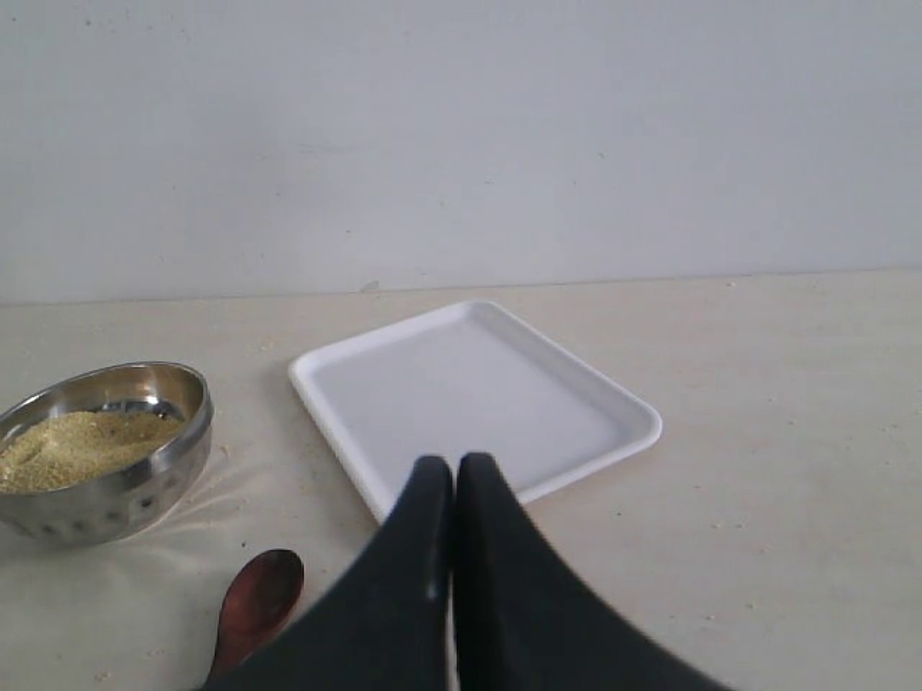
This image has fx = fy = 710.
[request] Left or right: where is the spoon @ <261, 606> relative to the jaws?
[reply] Left
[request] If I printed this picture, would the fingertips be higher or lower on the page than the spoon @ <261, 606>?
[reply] Higher
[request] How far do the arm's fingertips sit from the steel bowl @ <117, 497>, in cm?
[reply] 34.2 cm
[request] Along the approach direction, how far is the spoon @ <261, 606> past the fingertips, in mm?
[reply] 193 mm
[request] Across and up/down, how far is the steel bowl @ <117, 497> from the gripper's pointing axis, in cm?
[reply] 18.5 cm left / 16.1 cm down
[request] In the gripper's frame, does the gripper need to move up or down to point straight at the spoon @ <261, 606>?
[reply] Down
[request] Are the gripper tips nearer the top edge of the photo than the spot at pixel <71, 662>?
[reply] Yes
